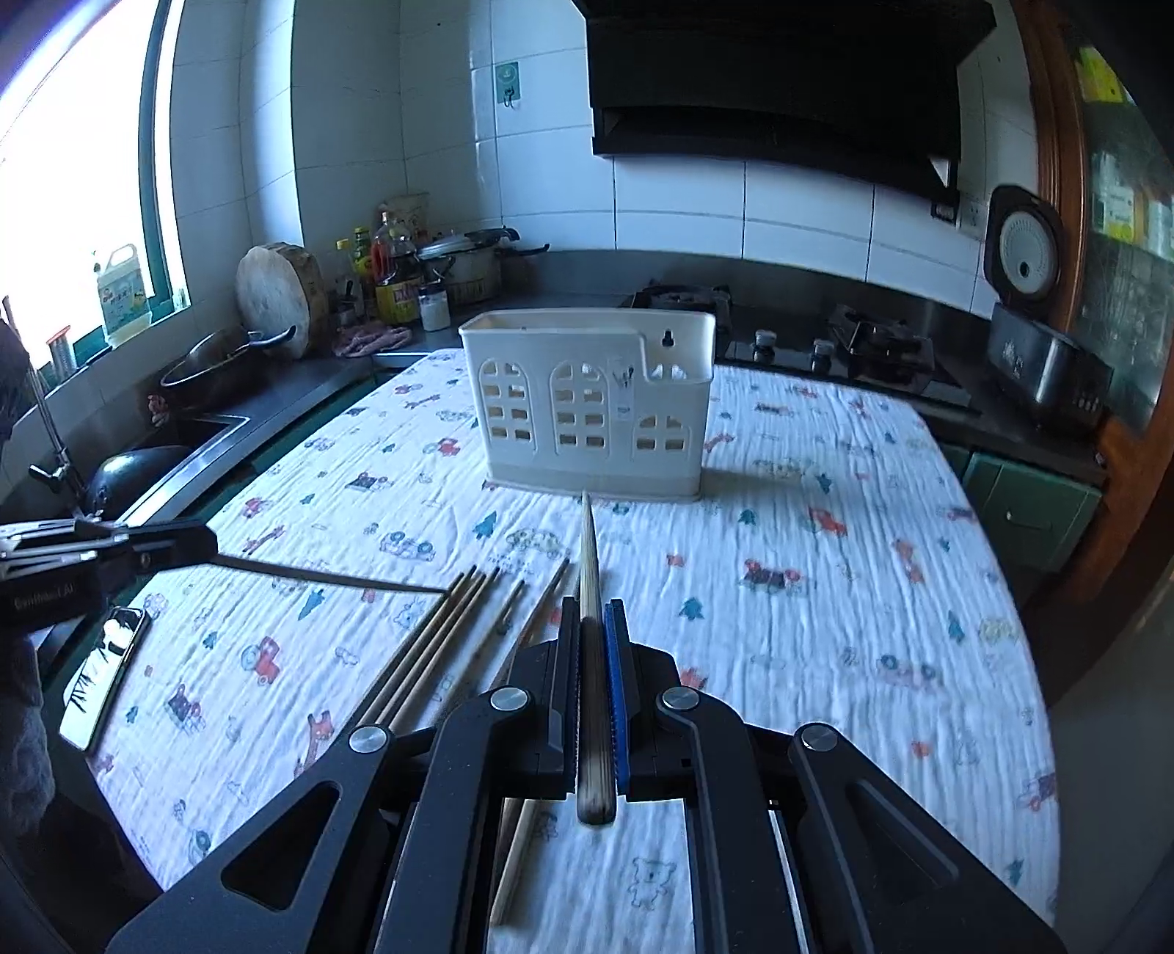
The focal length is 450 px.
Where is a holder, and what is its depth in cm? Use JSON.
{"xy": [587, 404], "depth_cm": 33.2}
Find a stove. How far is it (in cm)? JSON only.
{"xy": [851, 338], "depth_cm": 73.8}
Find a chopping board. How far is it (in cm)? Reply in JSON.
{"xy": [279, 296], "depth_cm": 75.1}
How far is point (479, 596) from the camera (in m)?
0.298
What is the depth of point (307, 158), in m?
0.704
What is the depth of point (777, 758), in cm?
6.2
